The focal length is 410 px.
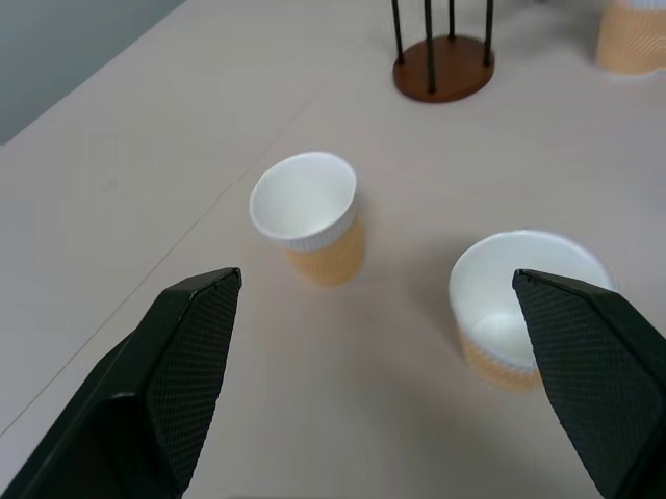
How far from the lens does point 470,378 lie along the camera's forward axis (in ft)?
0.856

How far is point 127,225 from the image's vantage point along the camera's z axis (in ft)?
1.408

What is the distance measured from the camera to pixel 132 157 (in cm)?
49.2

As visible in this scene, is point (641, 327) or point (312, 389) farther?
point (312, 389)

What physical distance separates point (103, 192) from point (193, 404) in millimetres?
474

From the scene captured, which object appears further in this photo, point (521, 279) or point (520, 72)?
point (520, 72)

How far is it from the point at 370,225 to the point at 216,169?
19.2 centimetres

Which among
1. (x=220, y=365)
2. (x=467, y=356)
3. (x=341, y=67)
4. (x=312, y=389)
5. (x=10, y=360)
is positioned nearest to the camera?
(x=220, y=365)

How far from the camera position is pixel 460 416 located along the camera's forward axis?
0.821 ft

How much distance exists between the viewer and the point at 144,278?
15.03 inches

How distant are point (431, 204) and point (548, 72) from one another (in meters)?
0.190

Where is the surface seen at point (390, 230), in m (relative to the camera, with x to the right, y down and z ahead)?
(0.047, -0.018, 0.340)

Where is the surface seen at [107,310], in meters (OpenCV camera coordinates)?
(-0.207, 0.054, 0.373)

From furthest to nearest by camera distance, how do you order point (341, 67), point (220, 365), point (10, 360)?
1. point (341, 67)
2. point (10, 360)
3. point (220, 365)

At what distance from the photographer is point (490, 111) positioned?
383 millimetres

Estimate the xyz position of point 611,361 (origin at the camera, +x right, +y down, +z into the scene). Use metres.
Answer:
(0.047, 0.018, 0.068)

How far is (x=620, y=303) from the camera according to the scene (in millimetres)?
74

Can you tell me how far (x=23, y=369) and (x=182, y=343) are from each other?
0.399 m

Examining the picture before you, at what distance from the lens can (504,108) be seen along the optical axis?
0.380m

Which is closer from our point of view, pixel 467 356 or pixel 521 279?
pixel 521 279

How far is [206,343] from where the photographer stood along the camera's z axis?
0.080 metres

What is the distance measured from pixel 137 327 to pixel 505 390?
23.5cm

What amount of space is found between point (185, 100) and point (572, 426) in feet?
1.839
